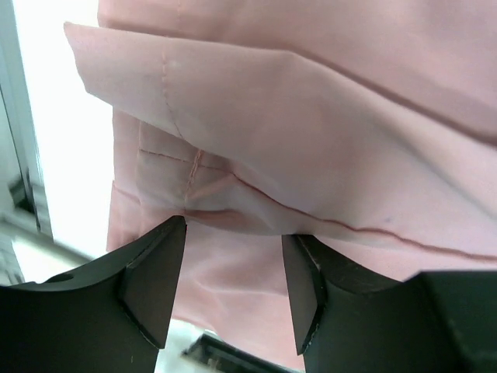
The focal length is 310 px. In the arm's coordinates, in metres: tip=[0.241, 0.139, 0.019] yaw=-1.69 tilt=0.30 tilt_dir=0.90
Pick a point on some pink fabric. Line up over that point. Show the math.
Pink fabric: at (335, 120)
Spot straight below the gripper: (231, 223)
Error right in the image ≈ 0.037 m
Error up in the image ≈ 0.060 m
Image right, in the arm's axes = (cos(yaw), sin(yaw)) = (cos(-1.69), sin(-1.69)) = (-0.119, -0.993)
Image up, in the arm's axes = (-sin(yaw), cos(yaw)) = (0.993, -0.119)
Move = error right * image right + error up * image up = 0.037 * (-0.119, -0.993) + 0.060 * (0.993, -0.119) = (0.055, -0.044) m
Goal = tip + move = (0.241, 0.139) + (0.055, -0.044) = (0.296, 0.095) m
Length of the move = sqrt(0.055^2 + (-0.044)^2) = 0.070 m
Lined up to begin with (within 0.02 m)? 0.070 >= 0.02, so no
